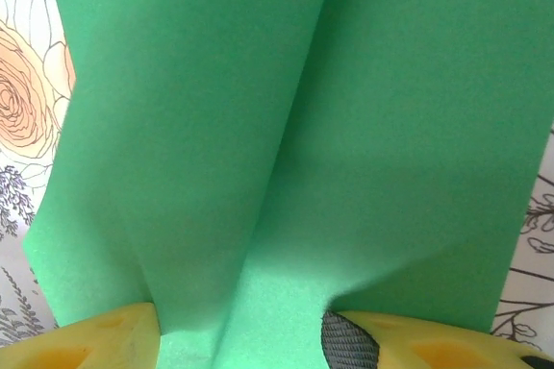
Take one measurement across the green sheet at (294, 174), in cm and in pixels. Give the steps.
Real size: about 9.7 cm
Opposite edges: (52, 174), (534, 174)
Size in the image = 534 - 52 = 482 px
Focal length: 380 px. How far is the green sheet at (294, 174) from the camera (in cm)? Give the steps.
Distance from the camera = focal length * real size / size in the image = 380 * 9.7 / 482 = 7.6 cm
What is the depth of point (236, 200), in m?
0.080
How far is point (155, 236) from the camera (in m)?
0.087
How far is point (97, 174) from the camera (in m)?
0.086
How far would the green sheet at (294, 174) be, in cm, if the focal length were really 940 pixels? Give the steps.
Distance from the camera = focal length * real size / size in the image = 940 * 9.7 / 482 = 18.9 cm
